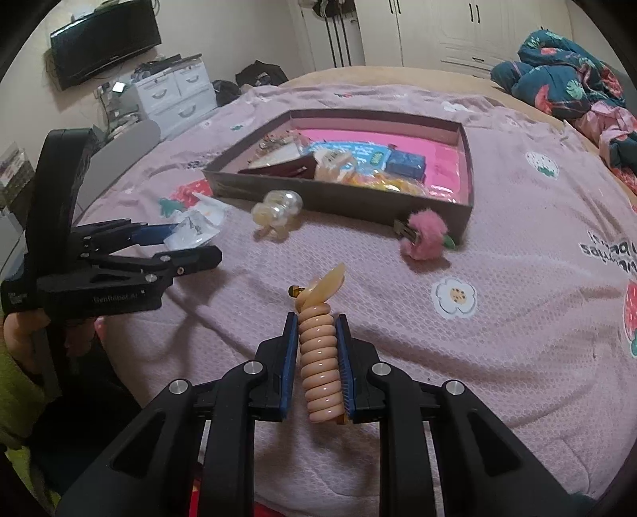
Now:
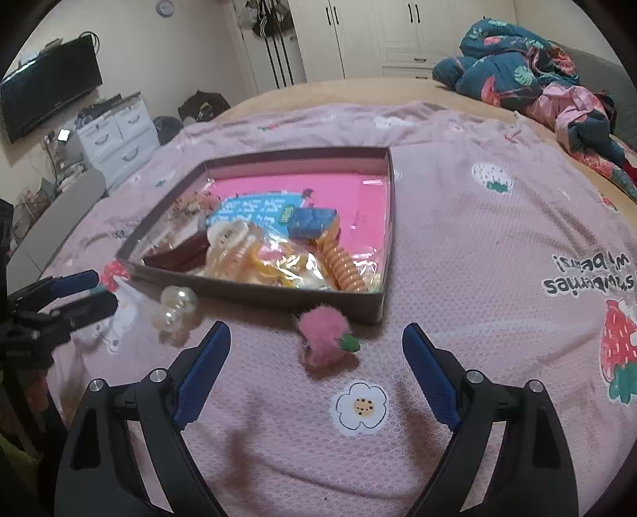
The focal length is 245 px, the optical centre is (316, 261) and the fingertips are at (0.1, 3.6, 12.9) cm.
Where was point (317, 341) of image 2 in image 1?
[428, 230]
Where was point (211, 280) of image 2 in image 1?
[325, 183]
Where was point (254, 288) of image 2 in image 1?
[369, 191]
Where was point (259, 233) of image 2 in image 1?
[355, 165]
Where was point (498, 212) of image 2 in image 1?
[546, 188]
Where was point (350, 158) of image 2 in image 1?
[427, 127]
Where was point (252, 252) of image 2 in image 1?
[351, 176]
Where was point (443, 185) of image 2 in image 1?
[503, 159]
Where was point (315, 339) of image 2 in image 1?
[426, 229]
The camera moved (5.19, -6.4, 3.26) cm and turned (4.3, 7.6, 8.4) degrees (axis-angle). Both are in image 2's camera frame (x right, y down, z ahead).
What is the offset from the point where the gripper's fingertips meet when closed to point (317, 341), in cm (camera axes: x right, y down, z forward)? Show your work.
Match in image 1: (428, 230)
Lens distortion: small
Corrected for the turn = (428, 230) rotated by (-4.3, -7.6, -8.4) degrees = (386, 237)
Shift in y = 237 - 341 = -104 px
Pixels from centre = 237 - 261 = -24 px
Depth = (focal length · move down - pixels from centre · move ahead) / shift = (245 · (-6.4) - (-24) · 3.26) / (-104) = (-1568 - (-78.24)) / (-104) = -1489.76 / (-104) = 14.3 cm
Right of the camera ≈ 0.1 cm
Down from the camera ≈ 4.9 cm
Offset = (right, down, depth) - fingertips = (0.1, 4.9, 14.3) - (0.1, 3.6, 12.9) = (0.0, 1.3, 1.4) cm
If I closed now, would that point be between the fingertips? maybe
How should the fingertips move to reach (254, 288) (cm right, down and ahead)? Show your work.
Match in image 1: (369, 191)
Lens distortion: small
Corrected for the turn = (369, 191) rotated by (-4.3, -7.6, -8.4) degrees = (326, 207)
Shift in y = 207 - 288 = -81 px
Pixels from centre = 207 - 261 = -54 px
Depth = (focal length · move down - pixels from centre · move ahead) / shift = (245 · (-6.4) - (-54) · 3.26) / (-81) = (-1568 - (-176.04)) / (-81) = -1391.96 / (-81) = 17.2 cm
Right of the camera = (x - centre x) · depth / focal length = (254 - 316) · 17.2 / 245 = -4.4 cm
Down from the camera = (y - centre y) · depth / focal length = (288 - 261) · 17.2 / 245 = 1.9 cm
Offset = (right, down, depth) - fingertips = (-4.4, 1.9, 17.2) - (0.1, 3.6, 12.9) = (-4.5, -1.7, 4.3) cm
If I closed now, would that point be between the fingertips? no
